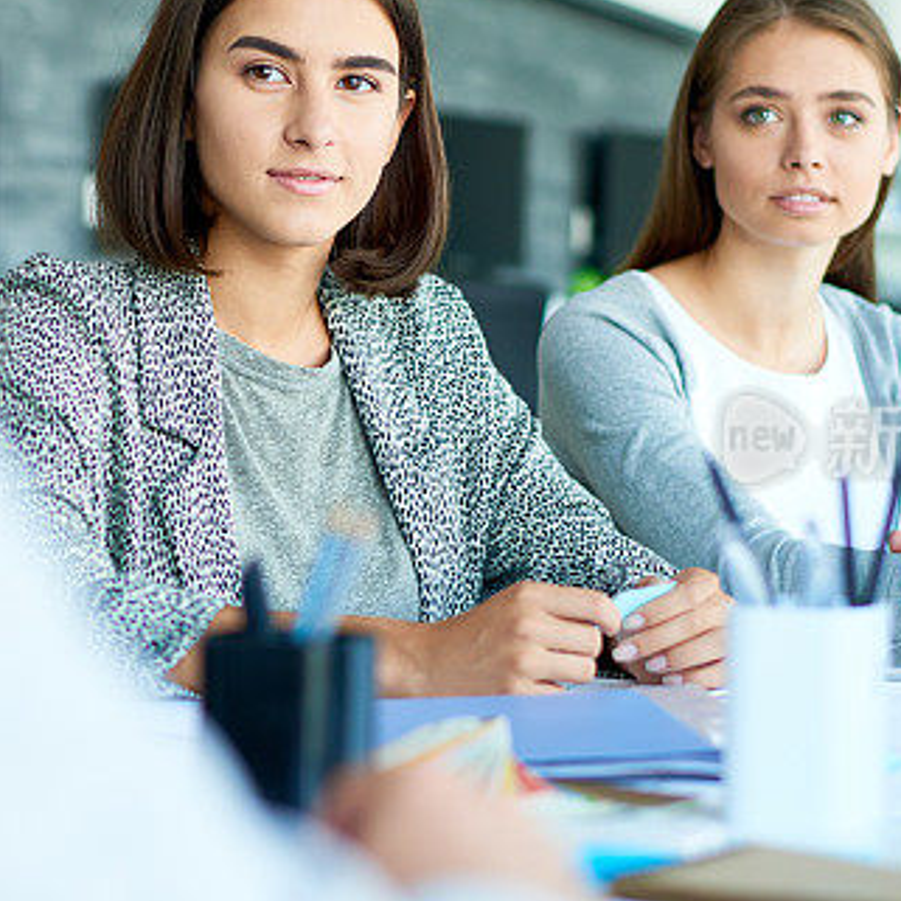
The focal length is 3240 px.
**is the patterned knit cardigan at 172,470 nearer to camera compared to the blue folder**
No.

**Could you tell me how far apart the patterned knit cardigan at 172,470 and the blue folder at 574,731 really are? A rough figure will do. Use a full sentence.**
As the crow flies, the patterned knit cardigan at 172,470 to the blue folder at 574,731 is 2 ft.

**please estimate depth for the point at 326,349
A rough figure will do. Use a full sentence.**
From the viewpoint of this photo, the point at 326,349 is 9 ft away.

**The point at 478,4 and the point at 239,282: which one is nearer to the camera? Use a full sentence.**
Comparing the point at 478,4 and the point at 239,282, the smaller distance from the camera belongs to the point at 239,282.

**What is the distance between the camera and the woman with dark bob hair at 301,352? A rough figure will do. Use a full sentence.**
The range from the camera to the woman with dark bob hair at 301,352 is 9 ft.

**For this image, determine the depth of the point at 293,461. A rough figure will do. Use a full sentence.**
In this image, the depth of the point at 293,461 is roughly 8 ft.

